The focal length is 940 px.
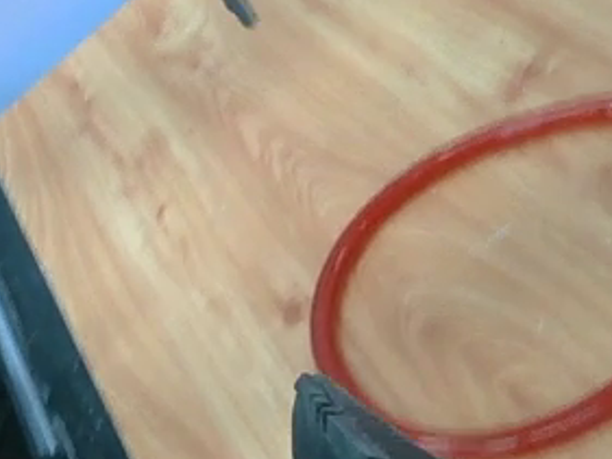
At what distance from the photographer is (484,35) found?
54.5 centimetres

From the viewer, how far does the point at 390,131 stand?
536mm

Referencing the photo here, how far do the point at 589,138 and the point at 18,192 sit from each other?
388 millimetres

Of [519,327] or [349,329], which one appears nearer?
[519,327]

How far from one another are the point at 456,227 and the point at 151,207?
0.20 metres

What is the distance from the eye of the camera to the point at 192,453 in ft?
1.56

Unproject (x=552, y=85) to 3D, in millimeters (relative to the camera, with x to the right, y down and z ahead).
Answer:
(120, -71, 505)

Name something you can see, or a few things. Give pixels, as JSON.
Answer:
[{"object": "red cable", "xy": [610, 109]}]

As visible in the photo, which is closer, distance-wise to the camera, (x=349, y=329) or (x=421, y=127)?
(x=349, y=329)

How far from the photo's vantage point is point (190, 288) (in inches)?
21.17

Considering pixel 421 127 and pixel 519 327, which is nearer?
pixel 519 327

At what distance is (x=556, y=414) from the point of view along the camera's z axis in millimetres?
402

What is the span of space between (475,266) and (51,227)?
0.978ft

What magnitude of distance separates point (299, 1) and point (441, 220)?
0.22 m

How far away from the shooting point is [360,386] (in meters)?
0.46

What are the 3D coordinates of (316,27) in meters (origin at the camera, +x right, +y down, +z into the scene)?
(0.004, -0.128, 0.611)

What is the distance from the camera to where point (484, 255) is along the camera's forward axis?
467 millimetres

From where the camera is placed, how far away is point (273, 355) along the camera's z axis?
19.17 inches
